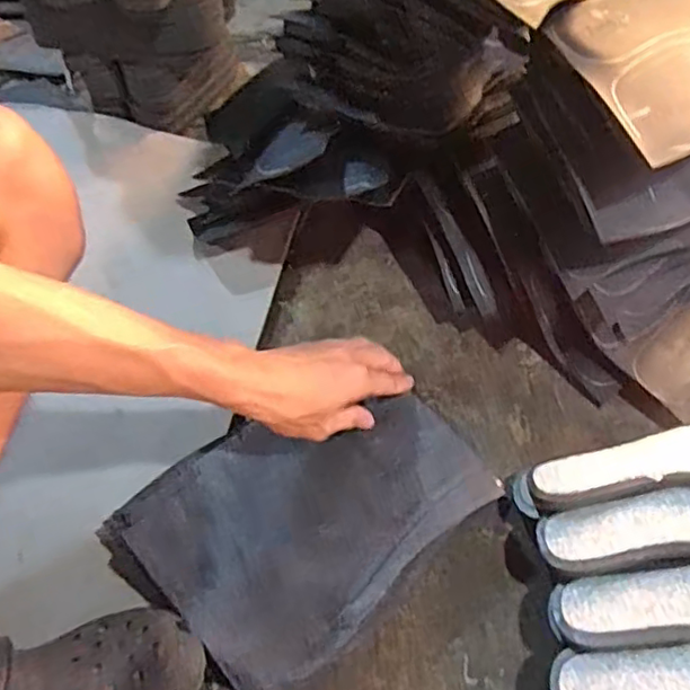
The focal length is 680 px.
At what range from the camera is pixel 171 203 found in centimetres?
85.9

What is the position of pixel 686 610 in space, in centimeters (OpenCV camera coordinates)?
(25.8, 20.1, 49.5)

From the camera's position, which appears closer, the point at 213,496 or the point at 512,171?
the point at 213,496

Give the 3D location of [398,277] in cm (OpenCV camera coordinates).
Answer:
(6.4, -7.9, 80.0)

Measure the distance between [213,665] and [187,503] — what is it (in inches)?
5.31

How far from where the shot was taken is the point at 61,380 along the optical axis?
0.439 m

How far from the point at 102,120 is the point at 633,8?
68.4 cm

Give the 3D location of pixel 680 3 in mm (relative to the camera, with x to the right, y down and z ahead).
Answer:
(299, -304, 596)

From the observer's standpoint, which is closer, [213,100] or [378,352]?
[378,352]

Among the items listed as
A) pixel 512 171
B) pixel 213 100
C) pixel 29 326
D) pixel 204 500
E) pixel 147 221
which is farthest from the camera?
pixel 213 100

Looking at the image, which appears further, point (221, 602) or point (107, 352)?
point (221, 602)

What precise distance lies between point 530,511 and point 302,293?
14.10 inches

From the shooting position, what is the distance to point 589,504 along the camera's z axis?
1.858ft

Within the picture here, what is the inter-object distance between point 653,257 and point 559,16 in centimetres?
24.5

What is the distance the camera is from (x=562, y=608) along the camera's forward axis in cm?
52.2

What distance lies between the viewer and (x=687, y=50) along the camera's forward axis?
0.574 meters

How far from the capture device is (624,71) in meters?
0.544

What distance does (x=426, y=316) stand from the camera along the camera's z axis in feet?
2.534

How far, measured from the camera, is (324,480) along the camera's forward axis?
1.955 feet

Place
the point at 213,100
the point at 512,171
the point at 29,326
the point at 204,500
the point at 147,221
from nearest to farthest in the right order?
the point at 29,326 < the point at 204,500 < the point at 512,171 < the point at 147,221 < the point at 213,100

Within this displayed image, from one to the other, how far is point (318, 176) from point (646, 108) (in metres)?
0.372

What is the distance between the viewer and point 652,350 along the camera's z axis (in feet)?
2.250

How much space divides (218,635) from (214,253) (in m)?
0.444
